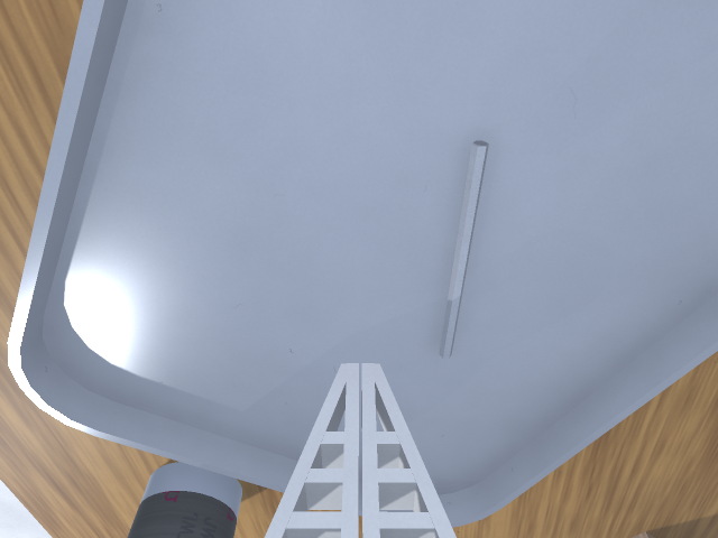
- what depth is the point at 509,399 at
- roughly 208 millimetres
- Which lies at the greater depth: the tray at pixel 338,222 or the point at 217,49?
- the tray at pixel 338,222
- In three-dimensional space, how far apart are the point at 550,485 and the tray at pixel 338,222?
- roughly 188 millimetres
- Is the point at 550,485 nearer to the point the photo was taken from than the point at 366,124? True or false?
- false
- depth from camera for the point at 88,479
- roughly 246 millimetres
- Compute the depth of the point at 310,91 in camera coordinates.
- roughly 134 millimetres
